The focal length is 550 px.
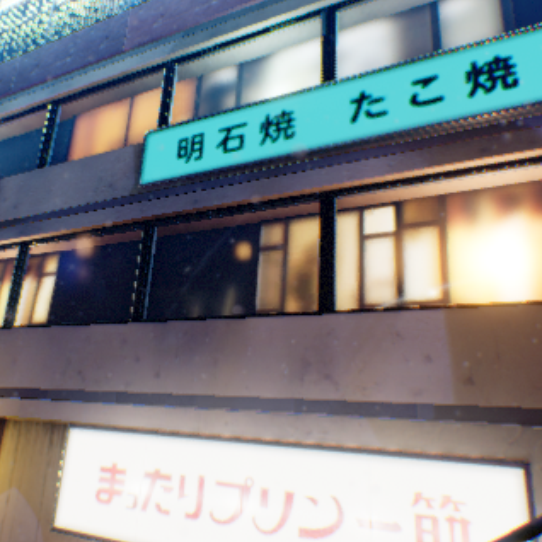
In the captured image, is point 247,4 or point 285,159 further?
point 247,4

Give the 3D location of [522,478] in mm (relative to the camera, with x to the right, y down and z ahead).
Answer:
(2136, 1806, 5355)

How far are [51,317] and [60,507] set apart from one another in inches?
125

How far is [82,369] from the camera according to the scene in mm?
7504

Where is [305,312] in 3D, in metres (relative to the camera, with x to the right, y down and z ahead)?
(0.36, 0.48, 6.62)

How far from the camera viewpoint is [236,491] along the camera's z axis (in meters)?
6.25

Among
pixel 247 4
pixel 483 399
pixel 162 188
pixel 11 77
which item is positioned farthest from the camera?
pixel 11 77

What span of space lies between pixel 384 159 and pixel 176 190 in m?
2.94

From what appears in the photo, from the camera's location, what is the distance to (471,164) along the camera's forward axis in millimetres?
6405

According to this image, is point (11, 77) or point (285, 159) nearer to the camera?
point (285, 159)

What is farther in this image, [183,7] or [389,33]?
[183,7]

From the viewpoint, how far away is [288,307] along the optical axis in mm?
7289

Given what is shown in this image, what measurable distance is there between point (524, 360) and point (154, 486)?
14.0 feet

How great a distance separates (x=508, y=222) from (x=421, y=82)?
1894 mm

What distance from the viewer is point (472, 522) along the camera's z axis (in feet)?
17.6

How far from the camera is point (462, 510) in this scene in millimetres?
5435

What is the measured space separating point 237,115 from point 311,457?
4.65m

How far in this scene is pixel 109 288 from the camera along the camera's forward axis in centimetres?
865

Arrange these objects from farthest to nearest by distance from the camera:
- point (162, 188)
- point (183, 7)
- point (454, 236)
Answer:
point (183, 7) → point (162, 188) → point (454, 236)

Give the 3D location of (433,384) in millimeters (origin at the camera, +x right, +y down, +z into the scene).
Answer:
(1523, 1093, 5753)

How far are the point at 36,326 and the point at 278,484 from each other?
15.1 ft

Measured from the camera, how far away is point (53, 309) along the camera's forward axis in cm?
901

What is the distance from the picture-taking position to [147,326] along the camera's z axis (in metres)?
7.30
